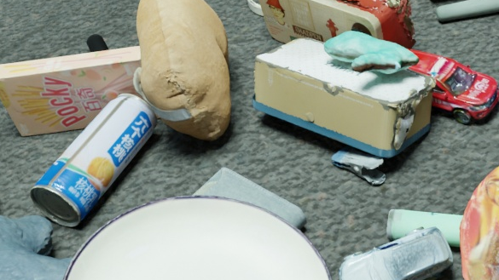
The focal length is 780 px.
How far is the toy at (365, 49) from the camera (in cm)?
72.4
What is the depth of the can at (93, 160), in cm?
74.7
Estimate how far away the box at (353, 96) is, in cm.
75.5
